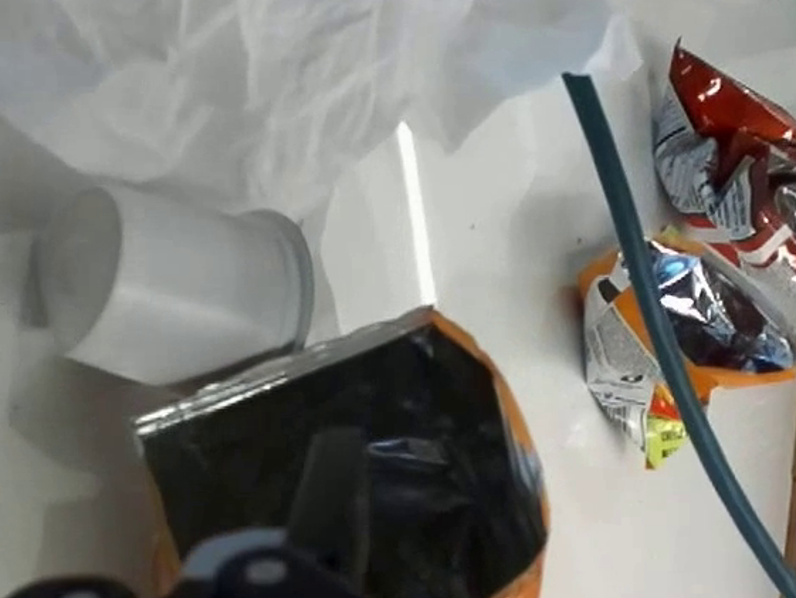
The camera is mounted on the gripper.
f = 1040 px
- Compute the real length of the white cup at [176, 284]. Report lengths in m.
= 0.060
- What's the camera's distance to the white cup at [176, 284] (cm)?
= 21.3
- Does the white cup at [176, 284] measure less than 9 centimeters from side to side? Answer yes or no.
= Yes
